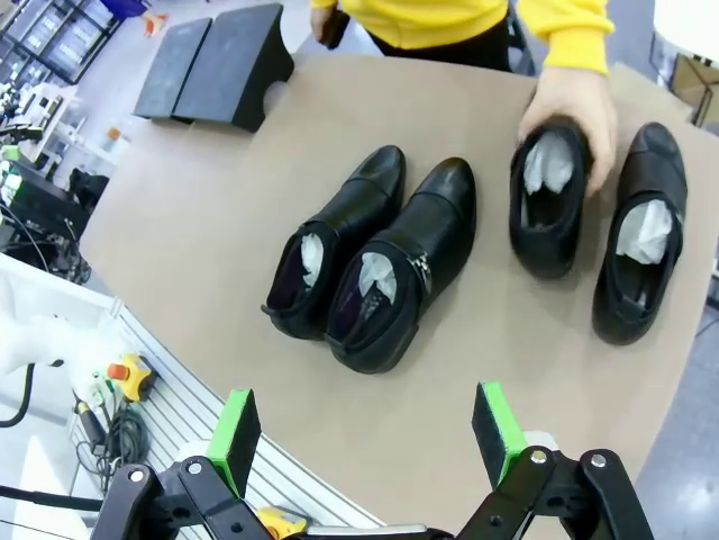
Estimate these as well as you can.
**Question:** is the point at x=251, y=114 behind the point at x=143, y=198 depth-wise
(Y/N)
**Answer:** N

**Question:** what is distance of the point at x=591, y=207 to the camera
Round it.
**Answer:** approx. 41cm

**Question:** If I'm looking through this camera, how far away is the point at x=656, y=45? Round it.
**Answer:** approx. 117cm

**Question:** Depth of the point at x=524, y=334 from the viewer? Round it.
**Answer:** approx. 41cm

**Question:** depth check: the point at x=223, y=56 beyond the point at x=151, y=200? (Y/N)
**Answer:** N

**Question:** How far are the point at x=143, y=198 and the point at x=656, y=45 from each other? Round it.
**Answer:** approx. 193cm

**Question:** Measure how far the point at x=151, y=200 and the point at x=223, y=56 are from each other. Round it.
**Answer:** approx. 33cm

